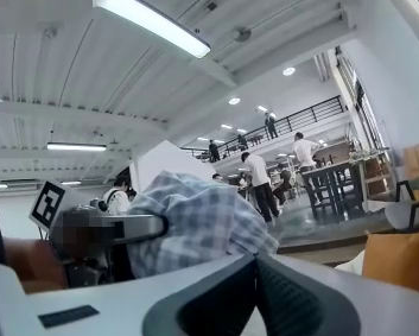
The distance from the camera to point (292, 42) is 2.1 m.
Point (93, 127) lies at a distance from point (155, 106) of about 1.4 m.
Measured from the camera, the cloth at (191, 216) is 0.2 m away.
